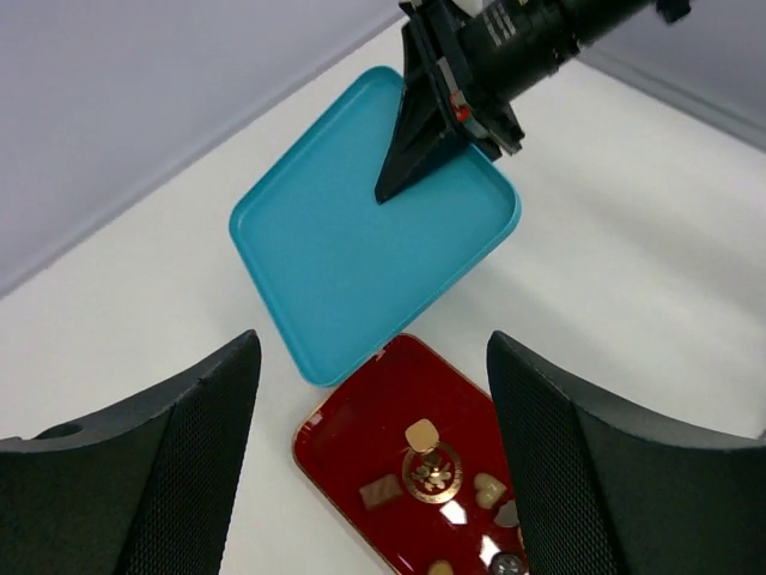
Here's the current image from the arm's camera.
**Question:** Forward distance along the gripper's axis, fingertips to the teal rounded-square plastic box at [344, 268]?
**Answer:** The fingertips would draw level with the teal rounded-square plastic box at [344, 268] after a forward move of 145 millimetres.

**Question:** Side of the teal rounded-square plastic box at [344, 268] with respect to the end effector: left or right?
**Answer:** Aligning the TCP with the teal rounded-square plastic box at [344, 268] requires a shift to the left.

